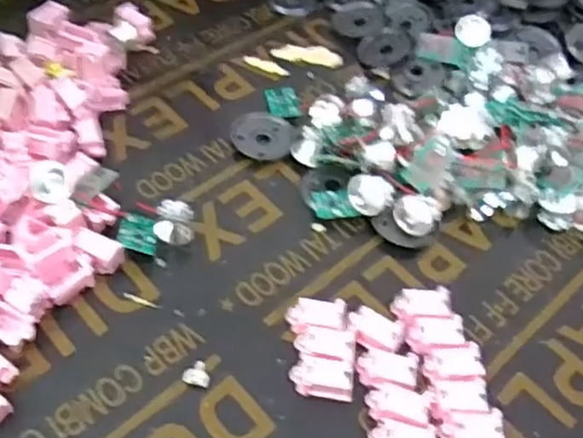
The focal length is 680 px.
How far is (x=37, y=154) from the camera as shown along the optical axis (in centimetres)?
39.9

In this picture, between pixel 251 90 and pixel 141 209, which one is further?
pixel 251 90

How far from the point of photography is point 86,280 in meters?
0.375

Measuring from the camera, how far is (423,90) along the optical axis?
0.523m

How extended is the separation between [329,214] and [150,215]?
11.1 centimetres

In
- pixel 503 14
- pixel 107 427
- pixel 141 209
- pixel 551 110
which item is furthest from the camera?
pixel 503 14

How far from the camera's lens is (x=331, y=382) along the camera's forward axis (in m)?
0.355

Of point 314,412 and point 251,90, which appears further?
point 251,90

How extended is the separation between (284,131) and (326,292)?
0.128 m

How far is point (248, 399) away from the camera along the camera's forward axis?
0.356 meters

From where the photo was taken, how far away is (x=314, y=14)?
561 mm

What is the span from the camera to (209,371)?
1.186ft

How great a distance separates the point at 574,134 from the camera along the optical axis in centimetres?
46.2

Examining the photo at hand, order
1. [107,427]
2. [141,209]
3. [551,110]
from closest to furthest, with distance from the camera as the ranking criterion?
1. [107,427]
2. [141,209]
3. [551,110]

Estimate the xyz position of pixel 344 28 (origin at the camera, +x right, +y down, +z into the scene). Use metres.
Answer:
(0.043, -0.154, 0.550)

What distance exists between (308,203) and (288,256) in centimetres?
4.3

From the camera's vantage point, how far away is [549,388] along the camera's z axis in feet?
1.250

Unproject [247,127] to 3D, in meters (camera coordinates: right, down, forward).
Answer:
(-0.030, -0.063, 0.464)

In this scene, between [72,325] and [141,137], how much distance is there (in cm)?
14.4

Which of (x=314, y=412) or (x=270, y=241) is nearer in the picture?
(x=314, y=412)

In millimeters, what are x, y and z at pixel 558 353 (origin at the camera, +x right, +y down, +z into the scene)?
(150, 75, 395)

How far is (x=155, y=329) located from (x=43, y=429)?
0.248ft

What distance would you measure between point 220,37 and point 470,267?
25.7 cm
